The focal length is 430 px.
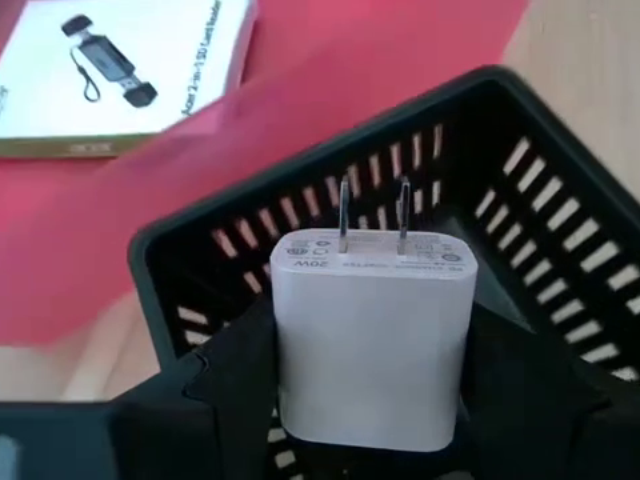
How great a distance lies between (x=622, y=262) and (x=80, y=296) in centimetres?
16.2

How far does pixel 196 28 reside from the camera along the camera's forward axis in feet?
0.639

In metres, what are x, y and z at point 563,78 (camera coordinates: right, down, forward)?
(0.101, -0.068, 0.180)

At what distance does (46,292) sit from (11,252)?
0.026 metres

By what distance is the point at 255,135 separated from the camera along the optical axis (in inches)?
4.95

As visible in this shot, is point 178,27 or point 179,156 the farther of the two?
point 178,27

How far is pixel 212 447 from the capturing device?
64mm

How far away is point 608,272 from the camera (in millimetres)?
109

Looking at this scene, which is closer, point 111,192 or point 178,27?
point 111,192

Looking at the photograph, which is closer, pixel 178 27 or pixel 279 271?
pixel 279 271

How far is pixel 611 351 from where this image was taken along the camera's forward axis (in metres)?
0.119

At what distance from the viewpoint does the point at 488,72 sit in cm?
11.7

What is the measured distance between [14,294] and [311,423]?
0.098 meters

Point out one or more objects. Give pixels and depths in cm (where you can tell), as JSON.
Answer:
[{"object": "white wall charger", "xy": [371, 327], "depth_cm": 8.8}, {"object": "prongs", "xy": [403, 219]}]

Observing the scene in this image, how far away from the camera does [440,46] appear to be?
14.8cm

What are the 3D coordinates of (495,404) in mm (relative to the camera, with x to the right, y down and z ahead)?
(34, 32, 84)

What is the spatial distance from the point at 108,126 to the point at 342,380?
0.147m

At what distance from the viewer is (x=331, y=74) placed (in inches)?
4.90
